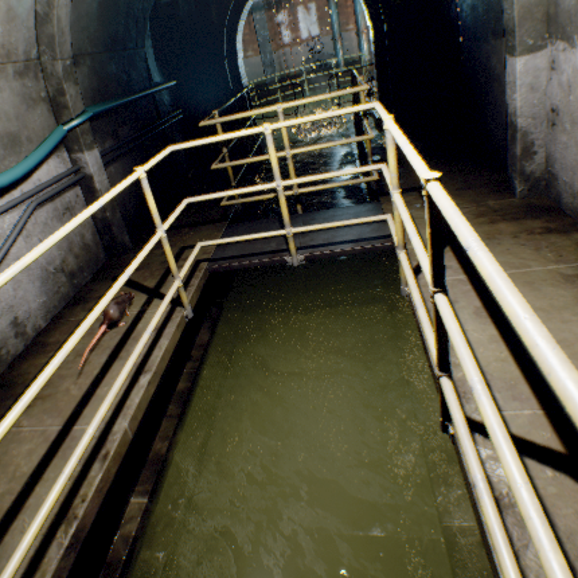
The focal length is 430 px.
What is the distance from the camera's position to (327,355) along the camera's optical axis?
4.37 metres

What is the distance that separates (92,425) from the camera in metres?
2.25

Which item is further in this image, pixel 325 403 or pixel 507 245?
pixel 325 403

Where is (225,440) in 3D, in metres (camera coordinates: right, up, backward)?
(-0.56, -1.23, -3.69)

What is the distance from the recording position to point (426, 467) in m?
3.18

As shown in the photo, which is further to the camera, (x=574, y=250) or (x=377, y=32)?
(x=377, y=32)

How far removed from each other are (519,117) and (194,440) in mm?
3885

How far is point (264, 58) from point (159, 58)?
16.7m

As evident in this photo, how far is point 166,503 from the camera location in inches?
123

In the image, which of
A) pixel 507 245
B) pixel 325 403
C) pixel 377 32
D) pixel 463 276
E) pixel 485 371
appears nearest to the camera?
pixel 485 371

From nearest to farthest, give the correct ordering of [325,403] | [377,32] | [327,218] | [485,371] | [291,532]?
[485,371] → [291,532] → [325,403] → [327,218] → [377,32]

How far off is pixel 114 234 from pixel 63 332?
1.49 metres

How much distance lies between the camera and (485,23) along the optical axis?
4673mm

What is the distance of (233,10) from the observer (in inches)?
369

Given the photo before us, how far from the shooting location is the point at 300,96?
20758mm

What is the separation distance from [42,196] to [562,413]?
4.10 metres

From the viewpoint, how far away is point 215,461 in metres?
3.53

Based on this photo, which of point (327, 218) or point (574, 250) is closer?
point (574, 250)

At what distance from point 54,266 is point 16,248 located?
0.50 m

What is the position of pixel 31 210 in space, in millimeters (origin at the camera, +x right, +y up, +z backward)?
(-2314, 706, -3553)

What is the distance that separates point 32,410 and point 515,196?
14.6ft

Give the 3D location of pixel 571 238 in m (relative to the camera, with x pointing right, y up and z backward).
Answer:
(2.10, 0.41, -3.51)

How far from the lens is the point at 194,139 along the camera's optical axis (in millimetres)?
9383
